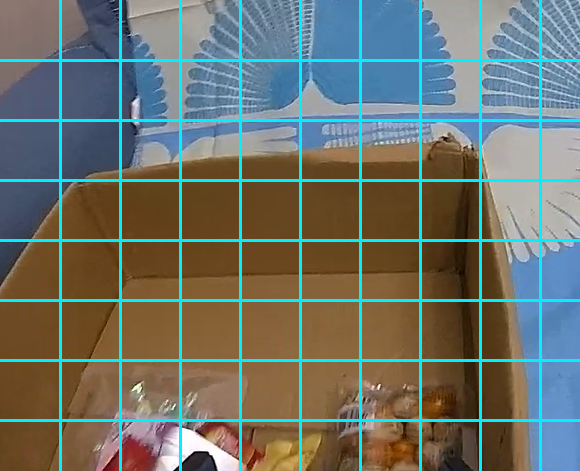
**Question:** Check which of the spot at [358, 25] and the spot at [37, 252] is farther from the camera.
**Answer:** the spot at [358, 25]

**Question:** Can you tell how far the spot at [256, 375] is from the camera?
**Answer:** roughly 14.0 in

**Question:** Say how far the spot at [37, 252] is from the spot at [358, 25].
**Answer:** roughly 13.9 in

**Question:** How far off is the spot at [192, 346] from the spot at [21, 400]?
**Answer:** roughly 4.9 in

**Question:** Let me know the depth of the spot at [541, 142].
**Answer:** roughly 19.0 in

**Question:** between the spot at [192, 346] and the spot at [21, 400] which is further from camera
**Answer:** the spot at [192, 346]

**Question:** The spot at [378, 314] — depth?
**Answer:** roughly 14.7 in

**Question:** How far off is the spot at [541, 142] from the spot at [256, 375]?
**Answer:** roughly 13.2 in

